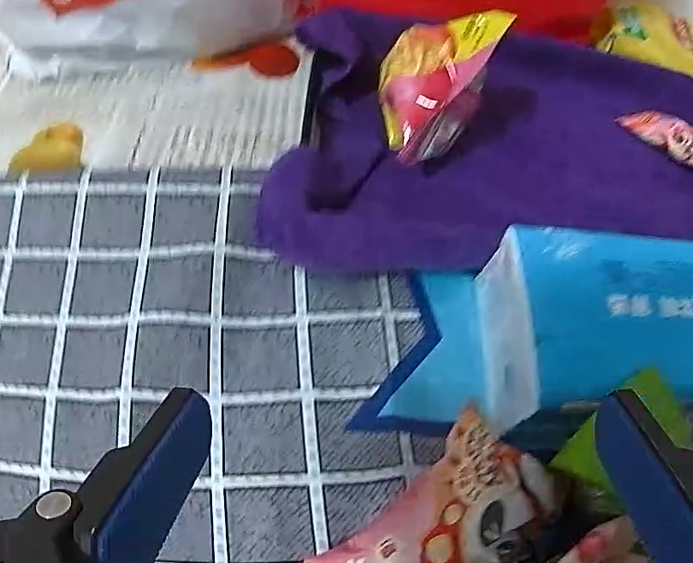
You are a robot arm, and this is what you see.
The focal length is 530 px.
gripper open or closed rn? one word open
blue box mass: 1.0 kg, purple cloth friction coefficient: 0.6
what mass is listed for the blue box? 1.0 kg
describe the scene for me A grey cloth with a white grid covers the left and lower part of the view, with a purple cloth at the upper right. Colourful snack-style packets lie around, and a blue box with white lettering is on the right. Two dark gripper fingers with blue pads show at the bottom corners.
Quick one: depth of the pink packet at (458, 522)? Approx. 16 centimetres.
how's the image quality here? a bit soft and blurry
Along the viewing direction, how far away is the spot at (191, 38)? Approx. 34 centimetres.
